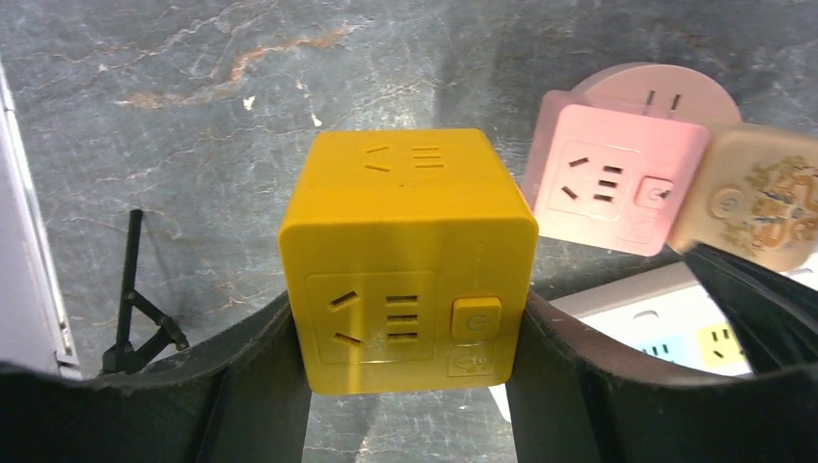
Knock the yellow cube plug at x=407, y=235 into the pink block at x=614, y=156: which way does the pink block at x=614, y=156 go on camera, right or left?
right
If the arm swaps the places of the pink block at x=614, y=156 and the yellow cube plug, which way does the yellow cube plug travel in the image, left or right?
right
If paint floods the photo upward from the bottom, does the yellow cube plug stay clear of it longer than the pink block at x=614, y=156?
no
